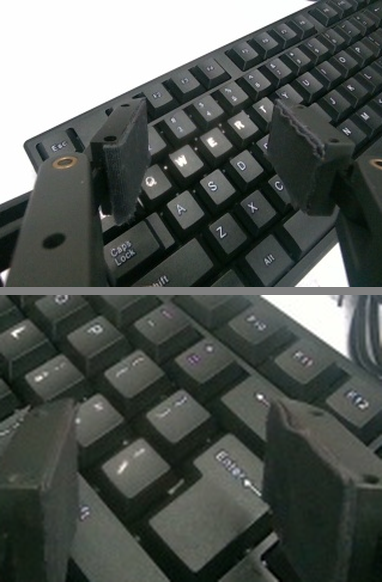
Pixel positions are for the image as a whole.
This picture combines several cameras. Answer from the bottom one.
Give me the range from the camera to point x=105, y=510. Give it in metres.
~0.123 metres
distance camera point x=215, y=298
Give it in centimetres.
~16.2 centimetres
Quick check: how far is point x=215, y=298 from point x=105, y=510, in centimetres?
~7.9 centimetres
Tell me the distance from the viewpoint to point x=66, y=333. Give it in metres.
~0.155 metres
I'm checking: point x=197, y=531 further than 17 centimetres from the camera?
No
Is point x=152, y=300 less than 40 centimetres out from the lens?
Yes
